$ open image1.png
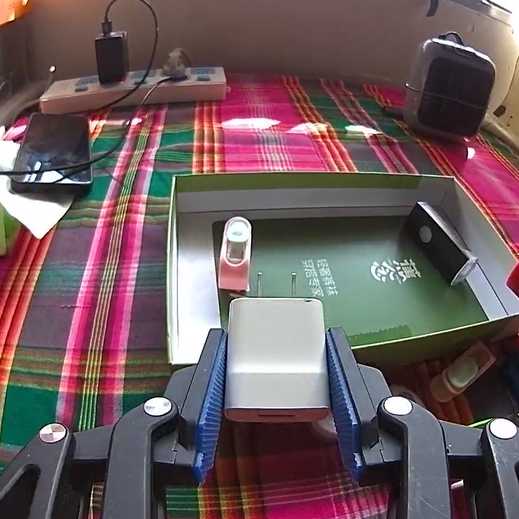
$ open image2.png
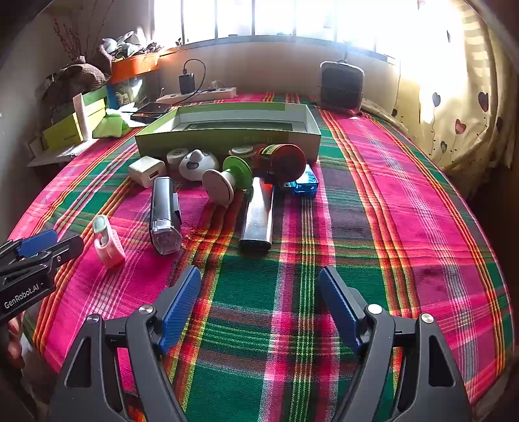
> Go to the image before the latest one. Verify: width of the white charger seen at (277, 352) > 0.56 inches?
Yep
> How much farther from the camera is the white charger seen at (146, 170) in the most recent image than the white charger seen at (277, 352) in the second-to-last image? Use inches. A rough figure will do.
3 inches
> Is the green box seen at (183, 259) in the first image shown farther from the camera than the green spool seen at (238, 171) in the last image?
Yep
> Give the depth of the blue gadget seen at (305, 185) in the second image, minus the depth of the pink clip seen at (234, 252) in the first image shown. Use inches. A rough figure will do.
-2 inches
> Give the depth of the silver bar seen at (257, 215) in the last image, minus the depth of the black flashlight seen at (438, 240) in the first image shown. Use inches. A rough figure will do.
-4 inches
